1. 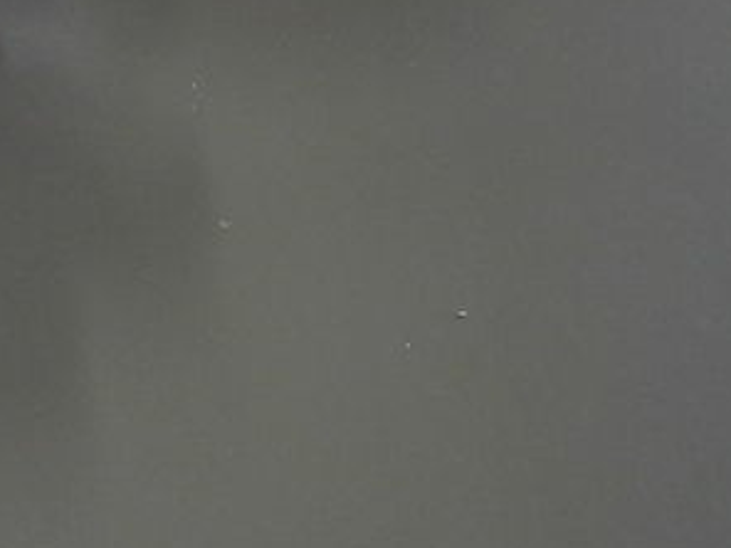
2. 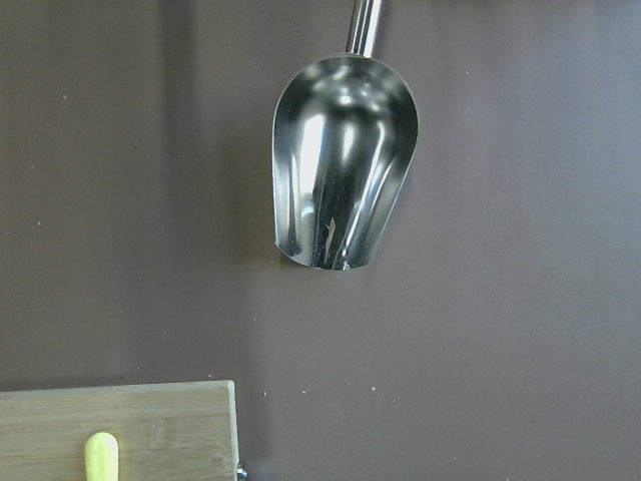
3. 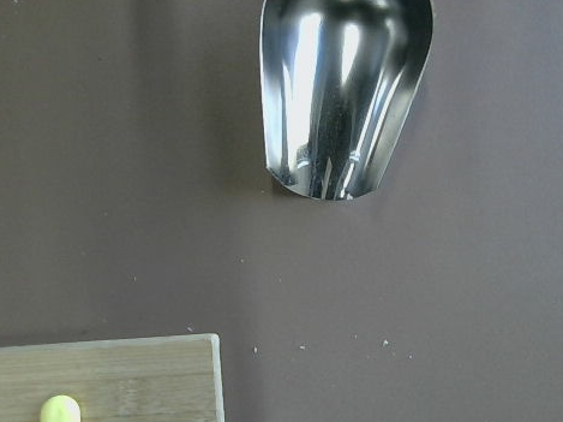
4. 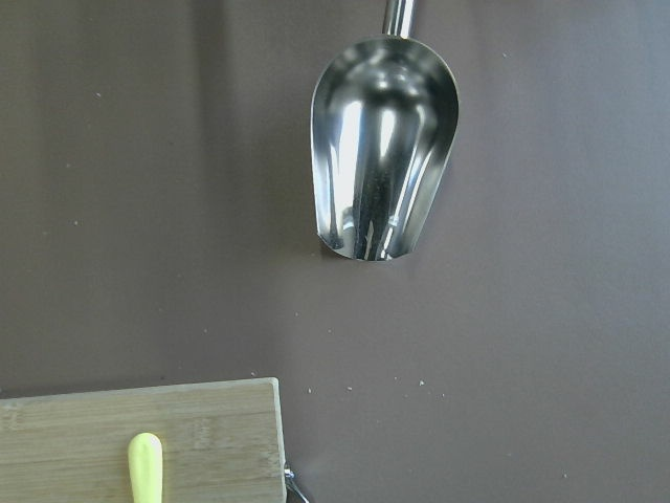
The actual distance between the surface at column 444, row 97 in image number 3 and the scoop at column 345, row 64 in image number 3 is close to 7cm.
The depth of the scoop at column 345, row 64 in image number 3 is 32cm.
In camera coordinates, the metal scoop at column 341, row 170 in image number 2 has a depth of 32cm.
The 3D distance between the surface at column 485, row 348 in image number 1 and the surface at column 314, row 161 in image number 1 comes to 9cm.
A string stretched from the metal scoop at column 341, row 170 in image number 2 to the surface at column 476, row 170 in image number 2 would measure 10cm.
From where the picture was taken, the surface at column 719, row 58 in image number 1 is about 41cm away.
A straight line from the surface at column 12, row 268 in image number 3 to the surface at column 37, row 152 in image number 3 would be 7cm long.
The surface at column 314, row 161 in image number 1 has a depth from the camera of 41cm.
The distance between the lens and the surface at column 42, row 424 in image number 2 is 33cm.
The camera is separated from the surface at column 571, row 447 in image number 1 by 39cm.
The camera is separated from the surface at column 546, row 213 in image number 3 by 33cm.
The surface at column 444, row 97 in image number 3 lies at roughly 34cm from the camera.
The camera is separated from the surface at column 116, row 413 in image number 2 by 33cm.
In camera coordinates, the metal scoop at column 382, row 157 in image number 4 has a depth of 33cm.
